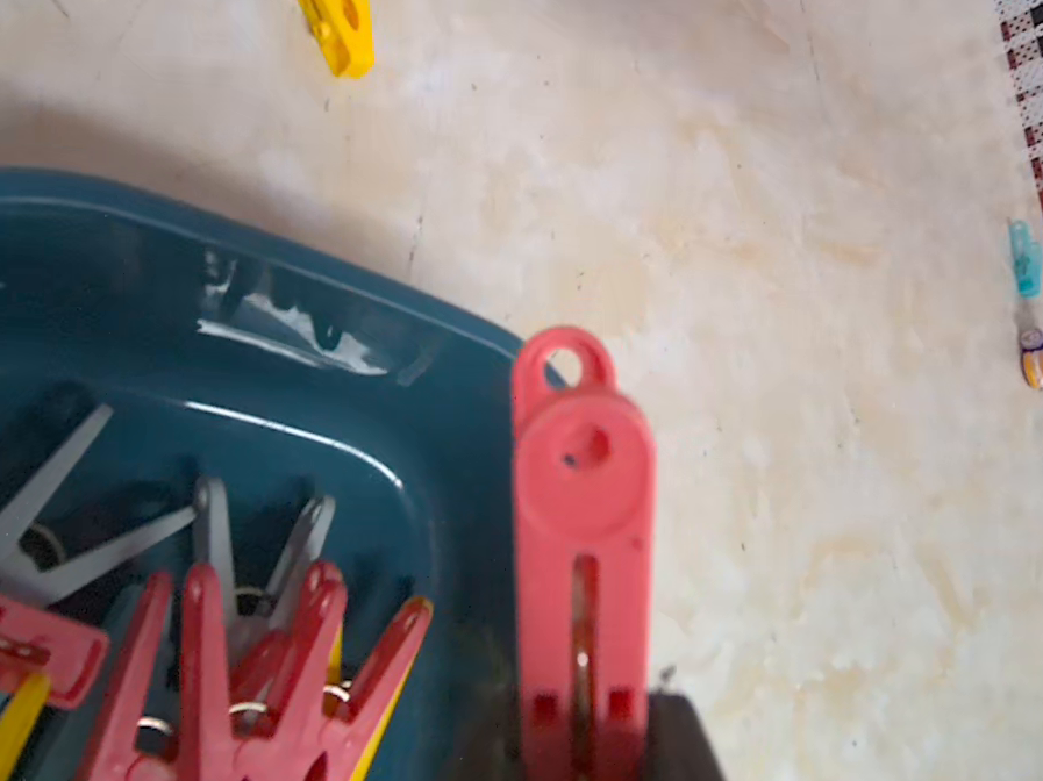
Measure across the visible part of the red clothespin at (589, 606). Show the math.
True size ≈ 1.4 cm
Endpoints: (518, 608), (649, 606)
Apparent size = sqrt((649 - 518)^2 + (608 - 606)^2) = 131 px
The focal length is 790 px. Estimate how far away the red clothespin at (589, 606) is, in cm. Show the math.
Distance from the camera = focal length * true size / apparent size = 790 * 1.4 / 131 = 8.4 cm
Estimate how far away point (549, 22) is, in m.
0.30
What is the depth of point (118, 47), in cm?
19.4
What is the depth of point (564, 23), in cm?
30.9
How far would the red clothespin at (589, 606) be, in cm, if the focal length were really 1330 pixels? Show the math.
Distance from the camera = focal length * true size / apparent size = 1330 * 1.4 / 131 = 14.2 cm
